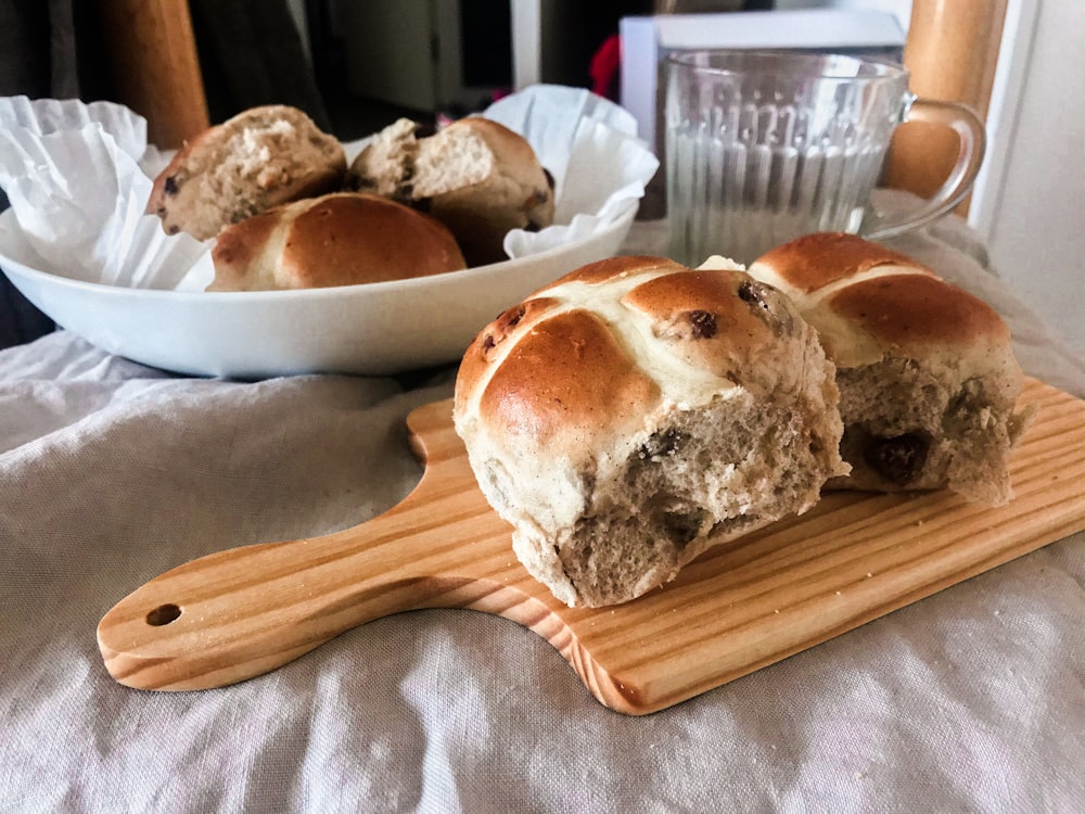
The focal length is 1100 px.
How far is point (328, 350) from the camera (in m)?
0.312
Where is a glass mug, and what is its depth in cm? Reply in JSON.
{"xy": [791, 148], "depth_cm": 36.5}
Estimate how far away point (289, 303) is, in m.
0.292
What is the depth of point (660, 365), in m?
0.227
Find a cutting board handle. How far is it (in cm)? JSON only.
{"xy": [296, 586], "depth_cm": 24.4}
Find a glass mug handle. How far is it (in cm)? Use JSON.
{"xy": [956, 175], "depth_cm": 36.2}
